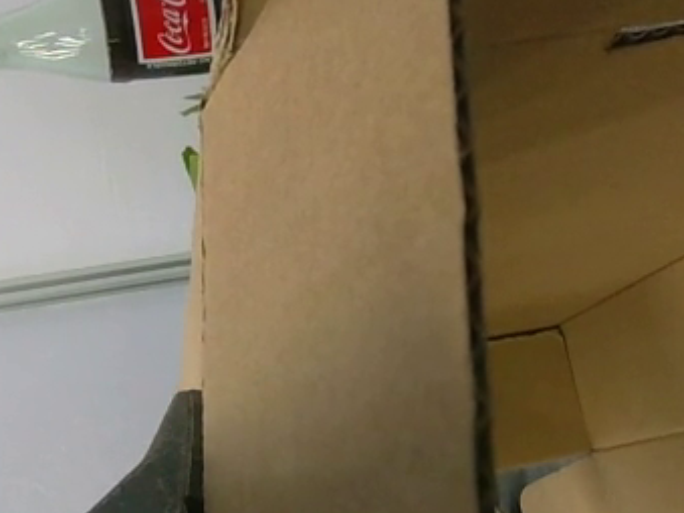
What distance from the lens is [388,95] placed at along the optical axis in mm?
78

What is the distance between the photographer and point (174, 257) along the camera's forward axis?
1004 mm

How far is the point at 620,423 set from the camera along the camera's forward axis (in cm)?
30.0

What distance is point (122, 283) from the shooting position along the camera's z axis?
38.51 inches

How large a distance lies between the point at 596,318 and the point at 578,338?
0.51 inches

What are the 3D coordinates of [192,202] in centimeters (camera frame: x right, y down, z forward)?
(-17.9, -6.4, 93.5)

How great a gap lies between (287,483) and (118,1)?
40.0cm

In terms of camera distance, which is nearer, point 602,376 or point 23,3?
point 602,376

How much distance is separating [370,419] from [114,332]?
93.2cm

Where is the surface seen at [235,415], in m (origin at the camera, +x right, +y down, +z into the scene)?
(-0.013, 0.020, 0.096)

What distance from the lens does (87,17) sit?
428mm

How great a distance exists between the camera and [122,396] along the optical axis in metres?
0.91

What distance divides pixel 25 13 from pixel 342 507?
430 millimetres

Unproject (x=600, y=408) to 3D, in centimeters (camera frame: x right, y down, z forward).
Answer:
(9.5, 5.8, 30.8)

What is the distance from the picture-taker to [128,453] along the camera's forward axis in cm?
87.0

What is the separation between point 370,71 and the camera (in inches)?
3.22

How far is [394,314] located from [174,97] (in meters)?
0.76

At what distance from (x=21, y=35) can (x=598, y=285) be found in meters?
0.33

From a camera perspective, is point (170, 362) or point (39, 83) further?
point (170, 362)

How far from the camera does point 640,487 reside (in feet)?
0.95

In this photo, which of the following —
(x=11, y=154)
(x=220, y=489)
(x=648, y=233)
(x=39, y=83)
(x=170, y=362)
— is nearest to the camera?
(x=220, y=489)

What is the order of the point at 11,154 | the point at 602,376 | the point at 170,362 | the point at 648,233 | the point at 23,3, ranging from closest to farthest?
the point at 648,233 → the point at 602,376 → the point at 23,3 → the point at 11,154 → the point at 170,362

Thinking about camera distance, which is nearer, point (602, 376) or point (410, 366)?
point (410, 366)
